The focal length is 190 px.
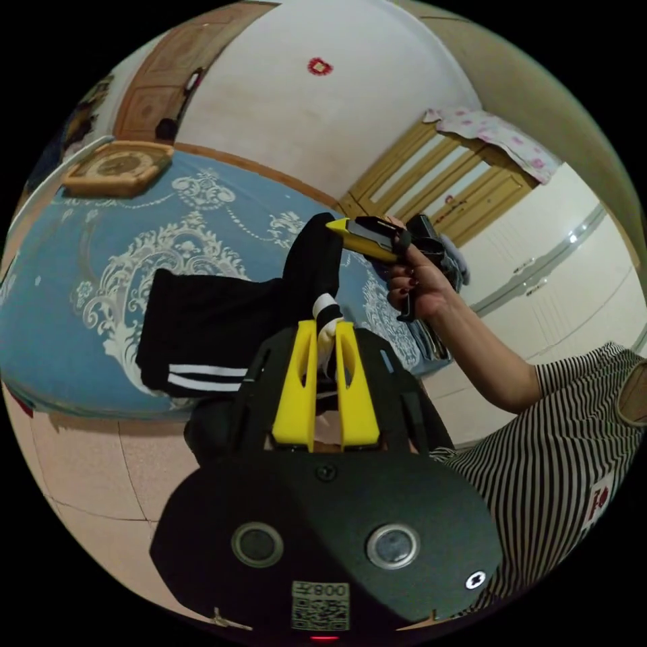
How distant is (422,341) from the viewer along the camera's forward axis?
102.8 cm

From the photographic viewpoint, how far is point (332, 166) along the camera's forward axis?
2.43 meters

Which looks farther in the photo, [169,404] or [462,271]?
[462,271]

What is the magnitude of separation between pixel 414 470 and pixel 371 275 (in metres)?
1.13

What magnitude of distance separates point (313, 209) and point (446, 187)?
2.01 m

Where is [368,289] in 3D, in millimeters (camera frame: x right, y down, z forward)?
(225, -225, 982)

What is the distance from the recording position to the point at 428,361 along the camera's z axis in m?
1.04

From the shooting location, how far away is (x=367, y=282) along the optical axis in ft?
3.34

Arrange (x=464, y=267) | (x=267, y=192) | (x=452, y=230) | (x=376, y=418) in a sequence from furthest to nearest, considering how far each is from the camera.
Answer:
(x=452, y=230), (x=464, y=267), (x=267, y=192), (x=376, y=418)

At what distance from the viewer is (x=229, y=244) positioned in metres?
0.54

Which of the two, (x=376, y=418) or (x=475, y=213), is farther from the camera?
(x=475, y=213)

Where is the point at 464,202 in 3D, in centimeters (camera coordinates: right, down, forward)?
(160.6, -150.7, 155.1)

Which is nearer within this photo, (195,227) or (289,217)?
(195,227)

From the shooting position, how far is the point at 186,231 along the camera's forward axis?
0.45 metres

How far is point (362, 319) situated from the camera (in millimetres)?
802

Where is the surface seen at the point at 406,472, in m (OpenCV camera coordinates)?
(0.025, 0.044, 0.046)

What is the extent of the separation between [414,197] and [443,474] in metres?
3.00

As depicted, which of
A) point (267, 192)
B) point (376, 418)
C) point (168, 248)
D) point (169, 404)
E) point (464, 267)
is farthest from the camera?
point (464, 267)

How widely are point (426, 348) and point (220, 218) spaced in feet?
3.89

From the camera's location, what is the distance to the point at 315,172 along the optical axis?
2489 mm

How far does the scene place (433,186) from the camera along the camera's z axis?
1.82 m

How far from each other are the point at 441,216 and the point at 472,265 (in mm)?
766

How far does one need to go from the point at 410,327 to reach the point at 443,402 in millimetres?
1482
